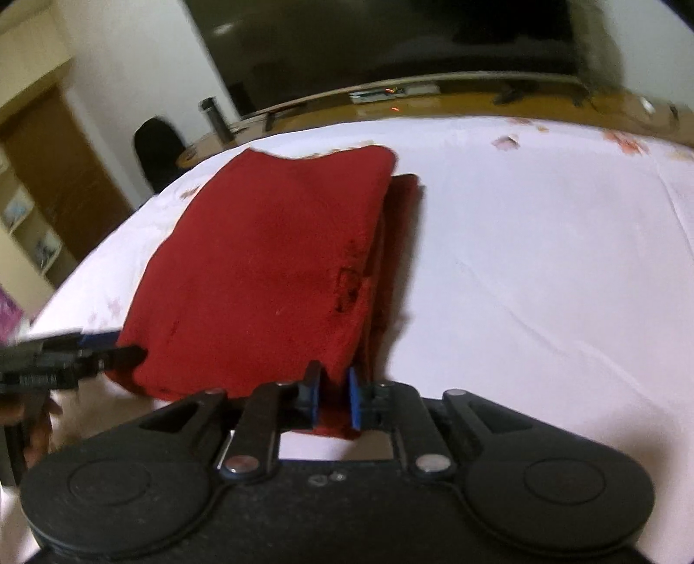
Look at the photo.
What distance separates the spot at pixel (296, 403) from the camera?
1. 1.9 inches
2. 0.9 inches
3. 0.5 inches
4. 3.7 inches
4
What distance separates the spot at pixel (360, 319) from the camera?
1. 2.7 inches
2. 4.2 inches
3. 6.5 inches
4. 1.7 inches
3
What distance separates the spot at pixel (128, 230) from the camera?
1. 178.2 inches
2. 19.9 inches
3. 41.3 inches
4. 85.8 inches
2
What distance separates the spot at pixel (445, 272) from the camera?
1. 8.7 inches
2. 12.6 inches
1
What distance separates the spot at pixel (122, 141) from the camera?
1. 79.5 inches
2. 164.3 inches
1
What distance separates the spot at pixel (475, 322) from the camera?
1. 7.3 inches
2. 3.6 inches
1
